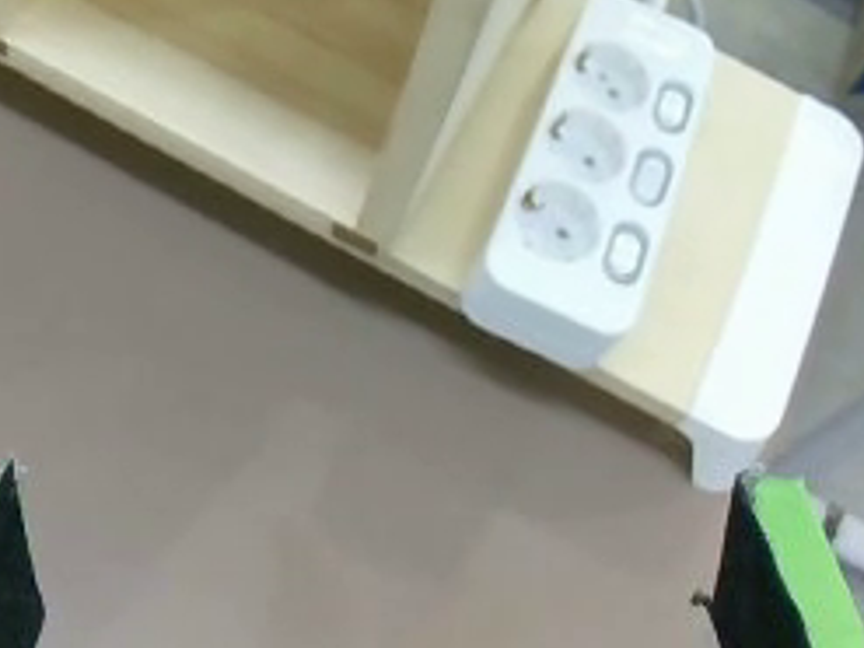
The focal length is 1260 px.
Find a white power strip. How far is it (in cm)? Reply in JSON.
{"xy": [596, 166], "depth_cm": 54.5}
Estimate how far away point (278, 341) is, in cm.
57.9
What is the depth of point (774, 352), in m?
0.553
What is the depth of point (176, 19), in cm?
57.5
